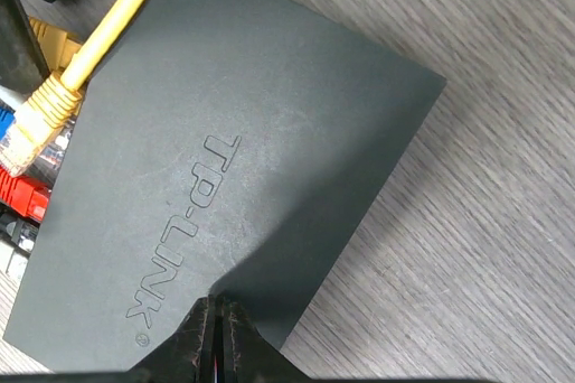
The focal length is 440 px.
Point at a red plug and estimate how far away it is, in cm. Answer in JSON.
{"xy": [26, 194], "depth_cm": 17.0}
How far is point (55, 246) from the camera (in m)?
0.162
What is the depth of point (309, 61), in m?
0.125
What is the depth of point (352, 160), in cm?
12.9
